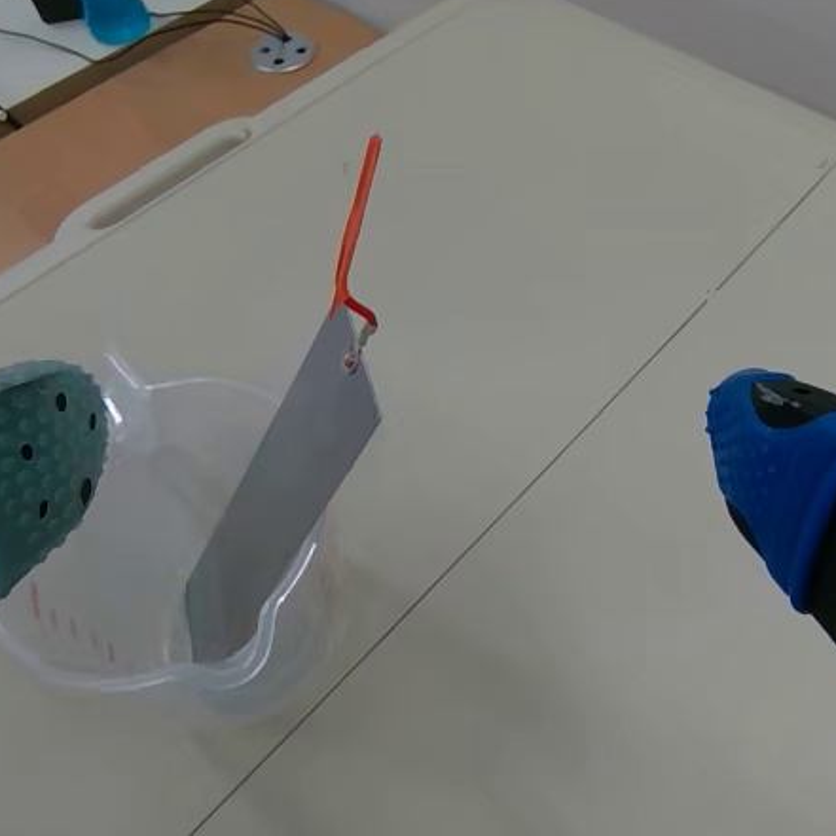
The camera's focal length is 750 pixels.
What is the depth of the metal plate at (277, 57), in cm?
83.1
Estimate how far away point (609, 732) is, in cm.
24.2
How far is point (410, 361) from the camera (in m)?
0.328
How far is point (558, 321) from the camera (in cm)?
33.6
